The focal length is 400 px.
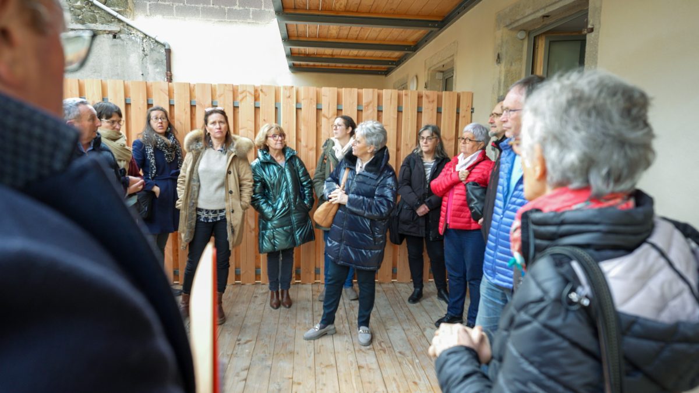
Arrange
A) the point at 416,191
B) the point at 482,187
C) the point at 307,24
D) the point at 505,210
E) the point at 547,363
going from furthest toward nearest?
the point at 307,24, the point at 416,191, the point at 482,187, the point at 505,210, the point at 547,363

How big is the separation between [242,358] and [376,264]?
1274 mm

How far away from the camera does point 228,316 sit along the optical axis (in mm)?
3887

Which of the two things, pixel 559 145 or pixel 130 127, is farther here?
pixel 130 127

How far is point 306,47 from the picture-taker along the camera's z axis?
23.8 ft

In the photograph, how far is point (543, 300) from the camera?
0.92m

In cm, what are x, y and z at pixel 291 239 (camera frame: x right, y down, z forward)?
(-57, 43, 400)

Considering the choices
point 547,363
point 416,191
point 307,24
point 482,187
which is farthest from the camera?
point 307,24

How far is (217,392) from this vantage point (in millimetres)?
577

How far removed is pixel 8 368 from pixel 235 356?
3077 millimetres

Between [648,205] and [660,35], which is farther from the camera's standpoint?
[660,35]

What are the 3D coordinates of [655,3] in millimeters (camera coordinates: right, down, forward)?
(1915, -1206, 2527)

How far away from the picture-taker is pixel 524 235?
3.70 ft

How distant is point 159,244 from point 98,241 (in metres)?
3.90

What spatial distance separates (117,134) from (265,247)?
1613 mm

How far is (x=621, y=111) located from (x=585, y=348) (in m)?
0.56

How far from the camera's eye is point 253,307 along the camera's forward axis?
13.4ft

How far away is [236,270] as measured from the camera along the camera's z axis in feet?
15.4

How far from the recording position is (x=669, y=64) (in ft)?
7.95

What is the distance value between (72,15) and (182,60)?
2233 mm

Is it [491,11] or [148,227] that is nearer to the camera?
[148,227]

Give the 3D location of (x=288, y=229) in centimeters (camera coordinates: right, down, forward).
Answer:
(-60, 33, 398)

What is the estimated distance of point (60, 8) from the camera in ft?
1.76
